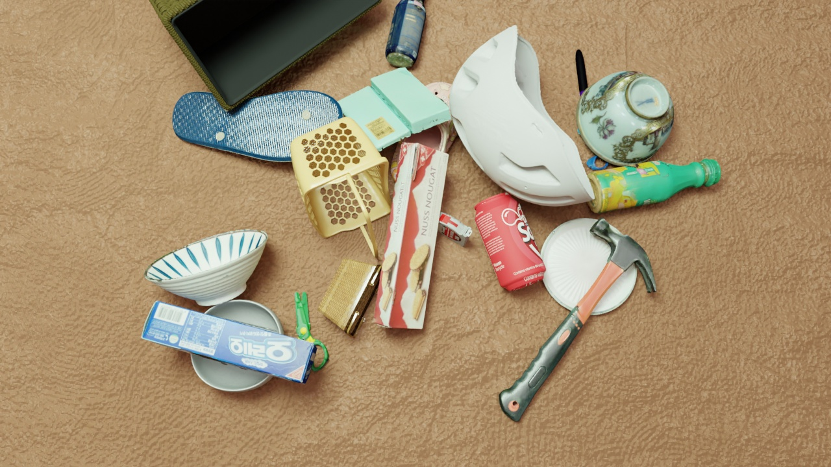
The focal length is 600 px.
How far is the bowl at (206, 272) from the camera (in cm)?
87.3
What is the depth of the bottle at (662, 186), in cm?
96.2
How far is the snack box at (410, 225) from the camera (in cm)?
89.1
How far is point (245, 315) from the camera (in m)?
0.845
